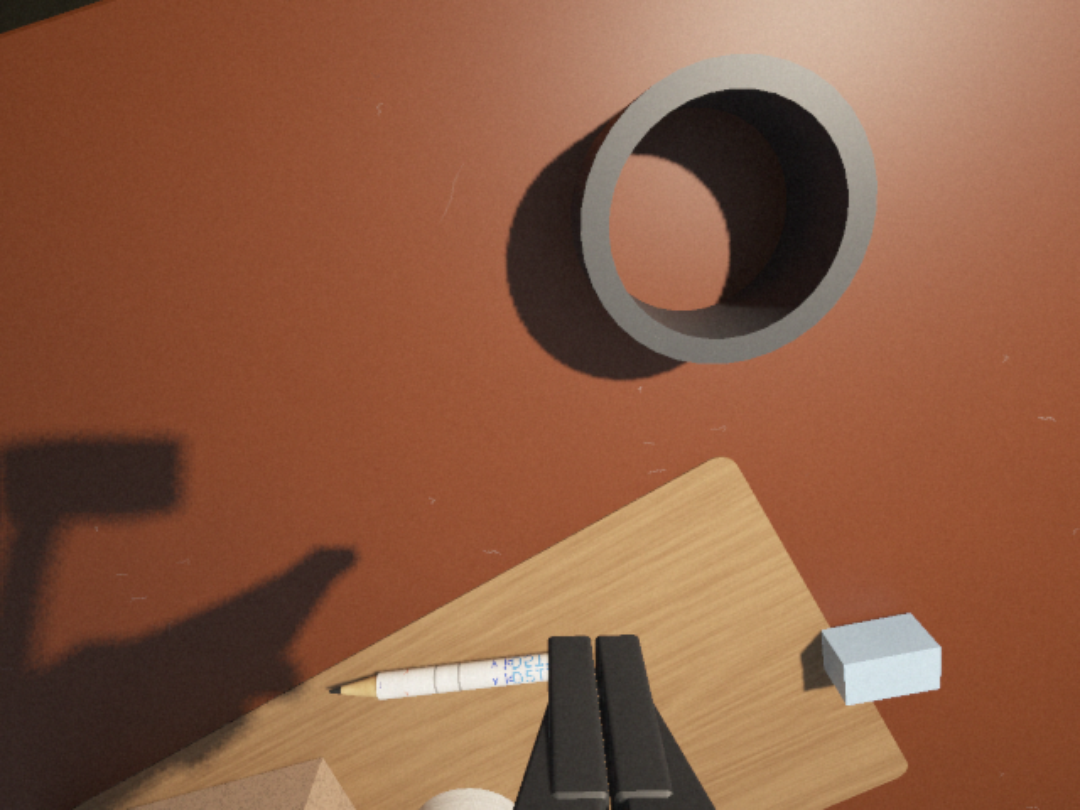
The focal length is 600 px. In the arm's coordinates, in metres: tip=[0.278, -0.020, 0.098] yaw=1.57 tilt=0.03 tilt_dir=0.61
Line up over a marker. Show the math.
Marker: pixel (451, 677)
Going straight down, the gripper lands at: (554, 375)
Gap right in the picture ~ -0.054 m
Gap up in the picture ~ -0.153 m
Picture right, in the arm's axes = (cos(yaw), sin(yaw)) = (cos(1.57), sin(1.57)) = (0.001, 1.000)
Picture up, in the arm's axes = (-sin(yaw), cos(yaw)) = (-1.000, 0.001)
Move = gap right * picture right + gap up * picture up = -0.054 * (0.001, 1.000) + (-0.153) * (-1.000, 0.001) = (0.153, -0.054) m
New position = tip + move = (0.278, -0.020) + (0.153, -0.054) = (0.431, -0.074) m
Distance to move = sqrt(0.153**2 + (-0.054)**2) = 0.162 m
Lined up to begin with (within 0.02 m)? 0.162 >= 0.02, so no
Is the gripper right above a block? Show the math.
Block: pixel (881, 658)
Going straight down, the gripper lands at: (554, 375)
Gap right in the picture ~ 0.152 m
Gap up in the picture ~ -0.137 m
Picture right, in the arm's axes = (cos(yaw), sin(yaw)) = (cos(1.57), sin(1.57)) = (0.001, 1.000)
Picture up, in the arm's axes = (-sin(yaw), cos(yaw)) = (-1.000, 0.001)
Move = gap right * picture right + gap up * picture up = 0.152 * (0.001, 1.000) + (-0.137) * (-1.000, 0.001) = (0.137, 0.152) m
New position = tip + move = (0.278, -0.020) + (0.137, 0.152) = (0.415, 0.132) m
Distance to move = sqrt(0.137**2 + 0.152**2) = 0.205 m
Lined up (within 0.02 m)? 0.205 >= 0.02, so no
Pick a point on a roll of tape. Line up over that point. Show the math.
Roll of tape: pixel (812, 218)
Going straight down, the gripper lands at: (554, 375)
Gap right in the picture ~ 0.092 m
Gap up in the picture ~ 0.063 m
Picture right, in the arm's axes = (cos(yaw), sin(yaw)) = (cos(1.57), sin(1.57)) = (0.001, 1.000)
Picture up, in the arm's axes = (-sin(yaw), cos(yaw)) = (-1.000, 0.001)
Move = gap right * picture right + gap up * picture up = 0.092 * (0.001, 1.000) + 0.063 * (-1.000, 0.001) = (-0.063, 0.092) m
New position = tip + move = (0.278, -0.020) + (-0.063, 0.092) = (0.215, 0.072) m
Distance to move = sqrt((-0.063)**2 + 0.092**2) = 0.112 m
Lined up to begin with (within 0.02 m)? 0.112 >= 0.02, so no
